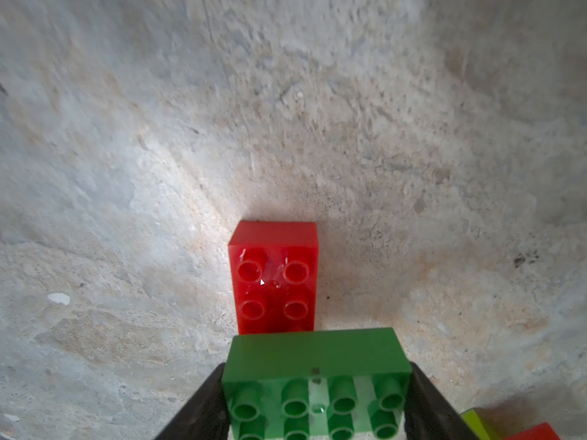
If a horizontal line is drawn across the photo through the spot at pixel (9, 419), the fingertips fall above it.
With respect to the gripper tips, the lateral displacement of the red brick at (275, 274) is 0.014 meters left.
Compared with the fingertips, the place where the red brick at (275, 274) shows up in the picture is higher.
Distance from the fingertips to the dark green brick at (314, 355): 0.014 meters.
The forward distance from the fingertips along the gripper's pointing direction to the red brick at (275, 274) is 0.011 meters.
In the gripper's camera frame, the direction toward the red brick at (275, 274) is up.
